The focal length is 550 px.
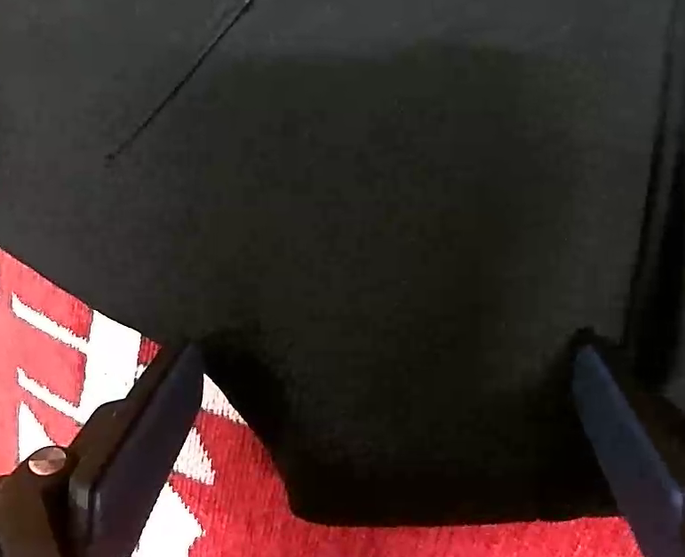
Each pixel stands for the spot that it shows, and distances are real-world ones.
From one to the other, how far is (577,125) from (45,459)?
12.1 centimetres

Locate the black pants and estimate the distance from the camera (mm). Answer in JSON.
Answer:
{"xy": [397, 94], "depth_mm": 117}

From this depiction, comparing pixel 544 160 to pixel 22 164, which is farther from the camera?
pixel 22 164

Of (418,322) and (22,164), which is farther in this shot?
(22,164)

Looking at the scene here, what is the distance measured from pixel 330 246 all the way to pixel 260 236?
1.7 cm

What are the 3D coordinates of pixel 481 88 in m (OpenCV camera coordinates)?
(0.030, -0.041, 0.111)

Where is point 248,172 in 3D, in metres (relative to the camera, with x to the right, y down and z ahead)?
(-0.023, -0.025, 0.129)

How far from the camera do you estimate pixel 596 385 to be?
0.10 metres

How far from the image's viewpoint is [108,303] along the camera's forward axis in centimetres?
14.8

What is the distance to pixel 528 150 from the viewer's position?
0.11 m

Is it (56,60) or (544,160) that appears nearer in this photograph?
(544,160)

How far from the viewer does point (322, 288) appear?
0.411 ft

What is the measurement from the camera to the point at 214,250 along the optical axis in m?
0.13

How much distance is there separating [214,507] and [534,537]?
9.3cm

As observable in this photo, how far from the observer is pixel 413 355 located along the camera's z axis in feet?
0.40

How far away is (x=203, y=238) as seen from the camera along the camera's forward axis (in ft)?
0.44

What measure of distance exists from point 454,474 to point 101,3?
0.521 feet

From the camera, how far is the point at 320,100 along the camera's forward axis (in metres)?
0.12
